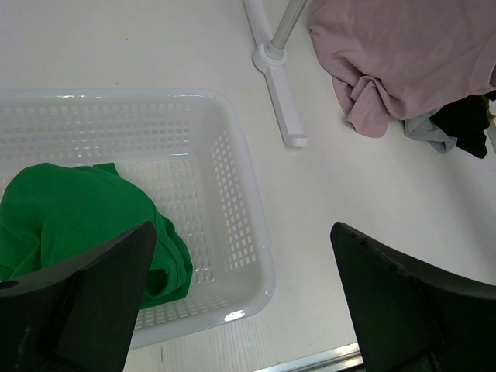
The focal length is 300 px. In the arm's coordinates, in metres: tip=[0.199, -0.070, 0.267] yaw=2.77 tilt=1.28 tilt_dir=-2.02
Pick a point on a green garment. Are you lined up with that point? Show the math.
Green garment: at (77, 218)
Going straight down, the gripper lands at: (193, 281)
Gap right in the picture ≈ -0.122 m
Gap up in the picture ≈ 0.043 m
Picture right, in the arm's axes = (cos(yaw), sin(yaw)) = (cos(2.77), sin(2.77)) = (-0.932, 0.363)
Picture up, in the arm's axes = (-sin(yaw), cos(yaw)) = (-0.363, -0.932)
Move = gap right · picture right + gap up · picture up = -0.122 · (-0.932, 0.363) + 0.043 · (-0.363, -0.932) = (0.098, -0.084) m
Target = tip + move = (0.199, -0.070) + (0.098, -0.084) = (0.297, -0.154) m
Distance to move = √(0.098² + (-0.084)²) = 0.129 m
Lined up (within 0.02 m)? 0.129 ≥ 0.02, so no
